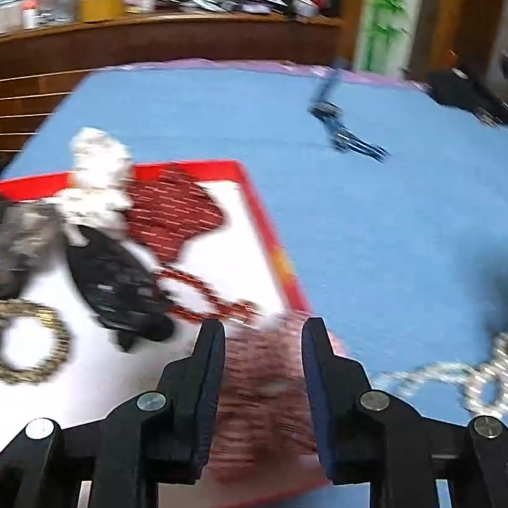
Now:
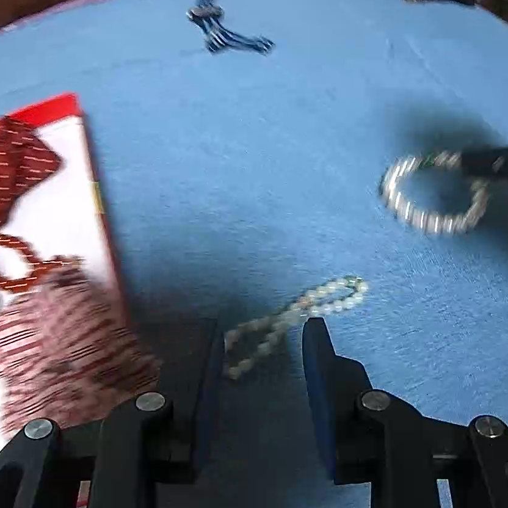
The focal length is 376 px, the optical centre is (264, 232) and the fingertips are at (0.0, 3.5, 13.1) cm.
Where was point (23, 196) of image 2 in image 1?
[192, 240]
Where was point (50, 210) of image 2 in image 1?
[224, 260]
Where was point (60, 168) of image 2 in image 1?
[226, 224]
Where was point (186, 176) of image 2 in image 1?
[336, 258]
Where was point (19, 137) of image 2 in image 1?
[192, 186]
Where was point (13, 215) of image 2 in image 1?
[184, 255]
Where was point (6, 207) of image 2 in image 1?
[178, 246]
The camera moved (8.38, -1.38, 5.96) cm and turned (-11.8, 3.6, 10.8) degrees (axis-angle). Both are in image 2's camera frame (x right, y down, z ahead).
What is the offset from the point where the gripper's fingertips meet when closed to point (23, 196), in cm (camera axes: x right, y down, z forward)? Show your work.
In image 1: (192, 240)
Lens distortion: too large to triangulate
Estimated depth ≈ 20.8 cm
Right of the camera ≈ -15.7 cm
Down from the camera ≈ -2.4 cm
Offset = (right, down, depth) - fingertips = (-15.7, -2.4, 20.8) - (0.0, 3.5, 13.1) = (-15.7, -5.9, 7.7) cm
Between the fingers? no
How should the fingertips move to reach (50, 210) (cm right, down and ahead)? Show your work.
In image 1: (224, 260)
Lens distortion: too large to triangulate
Estimated depth ≈ 20.2 cm
Right of the camera ≈ -13.0 cm
Down from the camera ≈ -1.3 cm
Offset = (right, down, depth) - fingertips = (-13.0, -1.3, 20.2) - (0.0, 3.5, 13.1) = (-13.0, -4.8, 7.1) cm
Between the fingers? no
